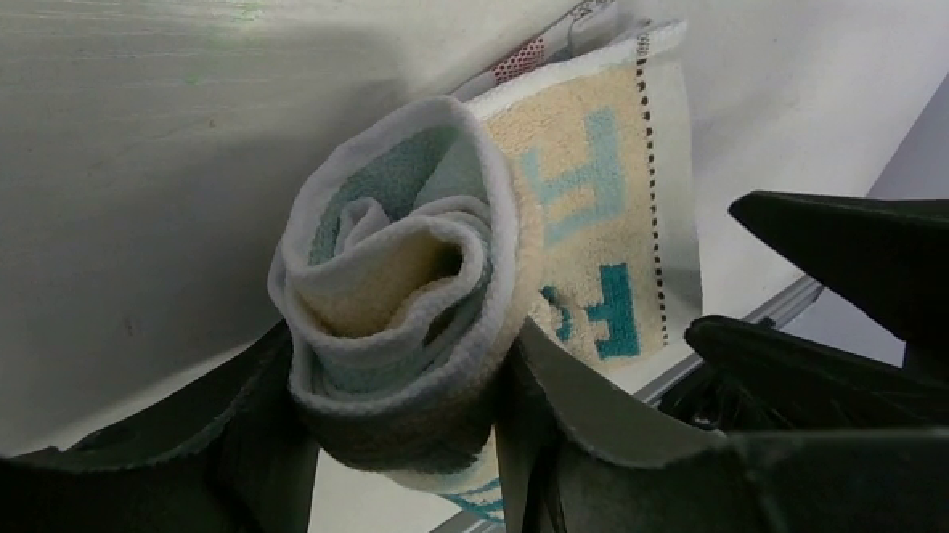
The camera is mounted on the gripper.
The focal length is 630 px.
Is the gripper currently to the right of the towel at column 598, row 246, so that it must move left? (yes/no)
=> no
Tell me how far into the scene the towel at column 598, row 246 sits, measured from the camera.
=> Close to 0.18 m.
